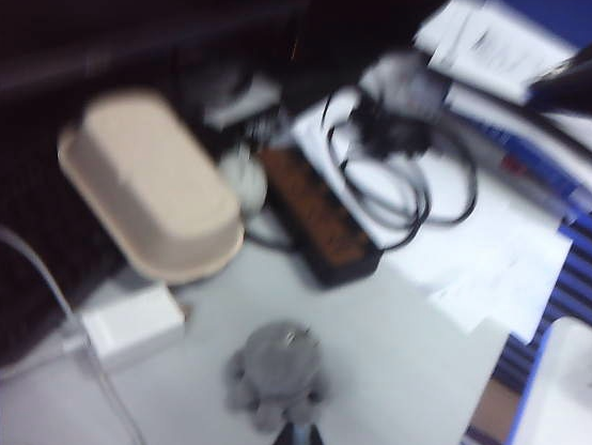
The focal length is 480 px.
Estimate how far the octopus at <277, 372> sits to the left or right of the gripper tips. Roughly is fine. 5 cm to the left
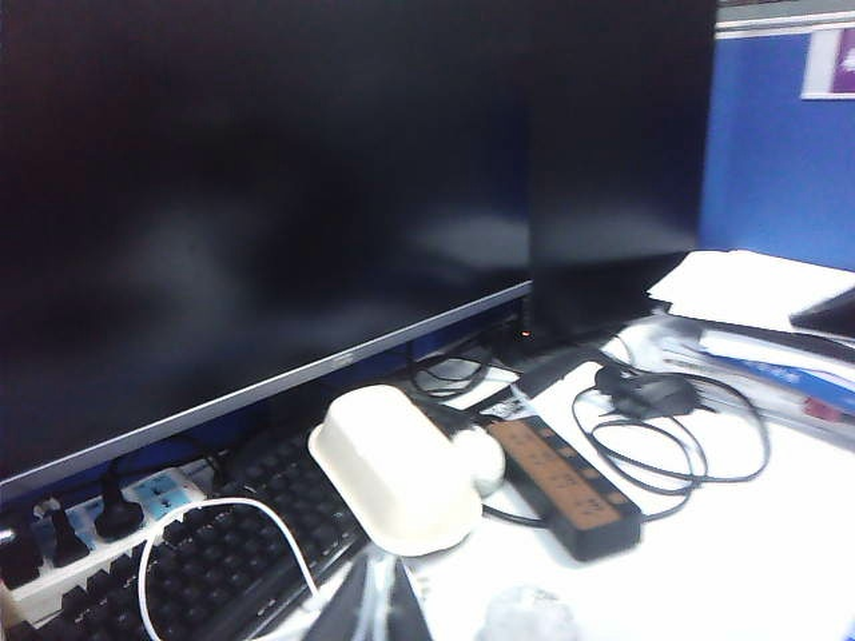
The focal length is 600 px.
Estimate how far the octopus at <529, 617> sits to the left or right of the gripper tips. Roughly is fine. 7 cm to the right
